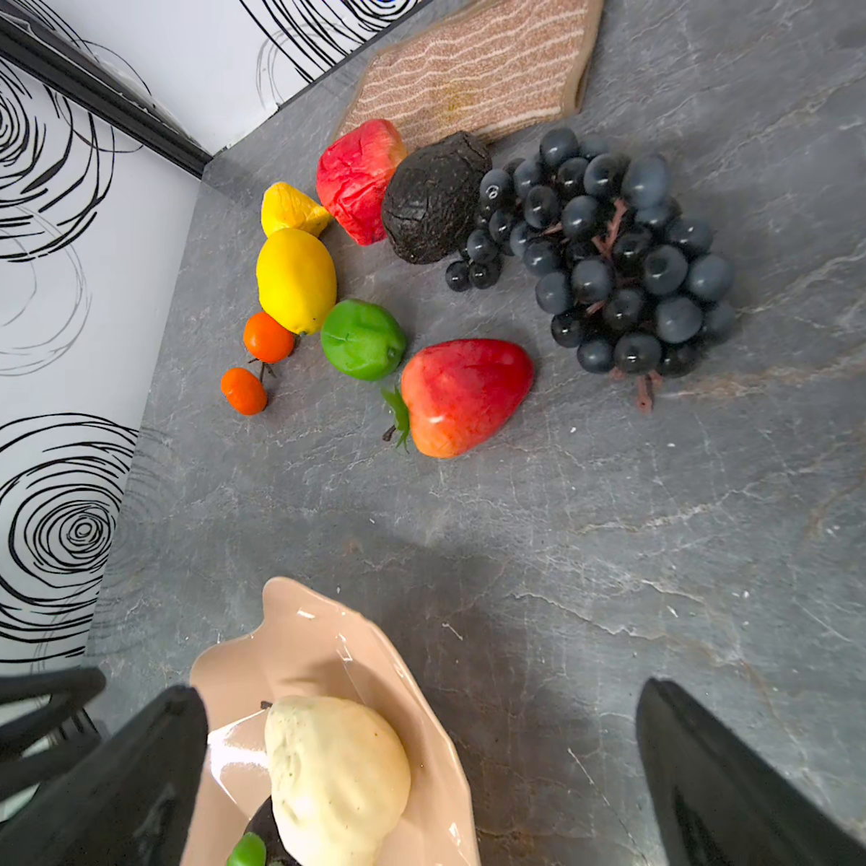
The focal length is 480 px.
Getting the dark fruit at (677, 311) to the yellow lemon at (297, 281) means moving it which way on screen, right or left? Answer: left
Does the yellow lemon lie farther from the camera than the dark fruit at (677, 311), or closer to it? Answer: farther
